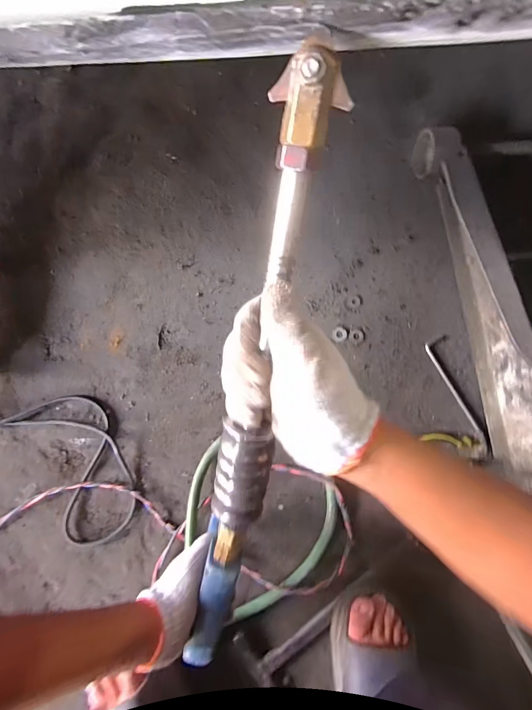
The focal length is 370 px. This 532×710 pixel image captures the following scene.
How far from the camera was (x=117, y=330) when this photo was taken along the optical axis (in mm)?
612

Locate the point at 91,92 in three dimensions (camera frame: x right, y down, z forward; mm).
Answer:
(-310, -467, 662)

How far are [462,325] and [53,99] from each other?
826 millimetres

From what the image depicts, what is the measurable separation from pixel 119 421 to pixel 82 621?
306mm

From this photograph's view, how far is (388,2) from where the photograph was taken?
0.179 m

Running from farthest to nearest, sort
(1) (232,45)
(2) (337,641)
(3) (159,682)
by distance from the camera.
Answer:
(2) (337,641), (3) (159,682), (1) (232,45)

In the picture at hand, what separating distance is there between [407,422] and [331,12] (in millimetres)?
547

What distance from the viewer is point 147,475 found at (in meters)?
0.582

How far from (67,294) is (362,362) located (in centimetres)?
50.4

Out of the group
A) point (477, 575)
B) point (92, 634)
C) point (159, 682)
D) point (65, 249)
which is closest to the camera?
point (477, 575)

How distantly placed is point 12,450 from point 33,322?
0.669ft

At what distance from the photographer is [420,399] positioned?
24.41 inches

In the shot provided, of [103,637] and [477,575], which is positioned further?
[103,637]

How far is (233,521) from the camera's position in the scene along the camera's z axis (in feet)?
1.096

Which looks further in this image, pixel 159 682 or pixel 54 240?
pixel 54 240

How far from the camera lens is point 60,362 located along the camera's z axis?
59.8 centimetres

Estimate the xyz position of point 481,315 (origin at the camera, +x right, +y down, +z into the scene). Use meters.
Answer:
(0.358, -0.065, 0.618)

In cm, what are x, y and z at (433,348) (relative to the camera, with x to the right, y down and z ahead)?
(28.6, -1.1, 63.4)

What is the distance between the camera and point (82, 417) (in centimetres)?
59.3

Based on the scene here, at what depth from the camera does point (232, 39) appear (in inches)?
8.06

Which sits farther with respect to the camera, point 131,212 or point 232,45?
point 131,212

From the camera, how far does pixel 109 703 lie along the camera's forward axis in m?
0.477

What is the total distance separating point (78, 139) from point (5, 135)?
0.425ft
